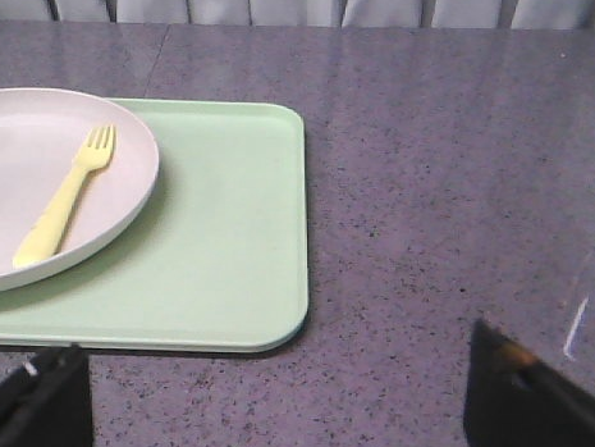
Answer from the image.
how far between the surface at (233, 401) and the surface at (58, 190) 8.7 inches
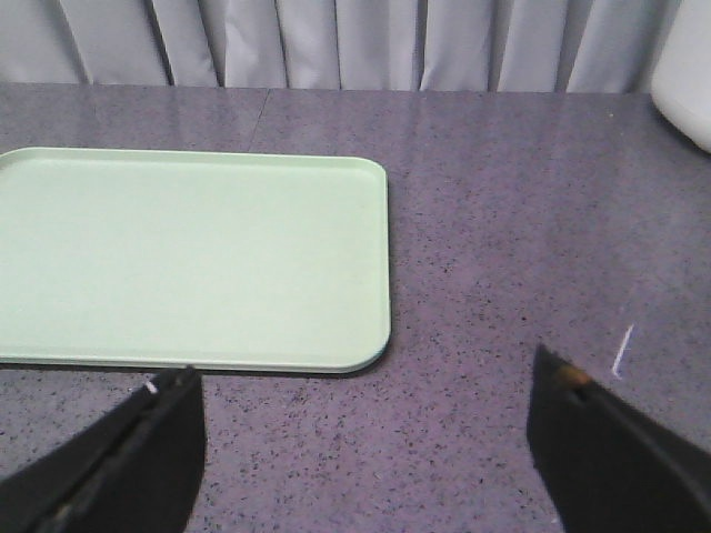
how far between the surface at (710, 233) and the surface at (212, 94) 21.6 inches
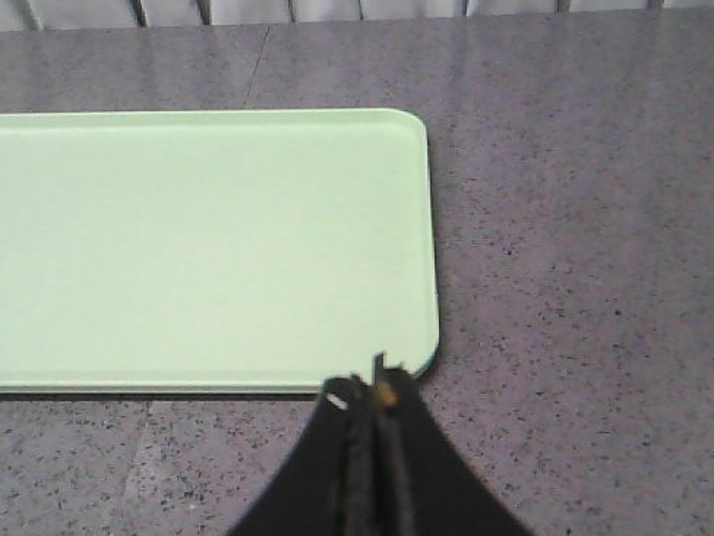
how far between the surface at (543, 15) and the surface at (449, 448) 26.0 inches
